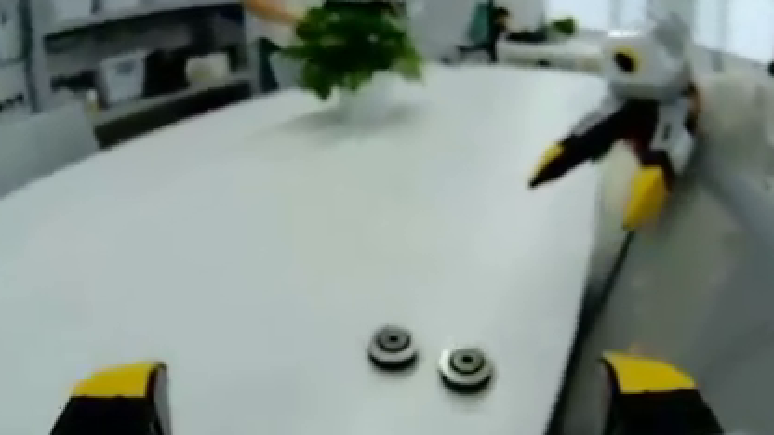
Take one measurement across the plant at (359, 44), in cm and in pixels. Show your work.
Real size ≈ 29.0 cm
Edge pixels: (294, 58), (409, 35)
Apparent size = sqrt((409 - 294)^2 + (58 - 35)^2) = 117 px
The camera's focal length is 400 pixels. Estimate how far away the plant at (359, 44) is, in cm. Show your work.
Distance from the camera = focal length * real size / apparent size = 400 * 29.0 / 117 = 99.1 cm
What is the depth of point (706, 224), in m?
0.242
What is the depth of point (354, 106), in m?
1.005
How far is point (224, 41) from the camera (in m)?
2.875
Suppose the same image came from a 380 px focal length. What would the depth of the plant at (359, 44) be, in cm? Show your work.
Distance from the camera = focal length * real size / apparent size = 380 * 29.0 / 117 = 94.2 cm
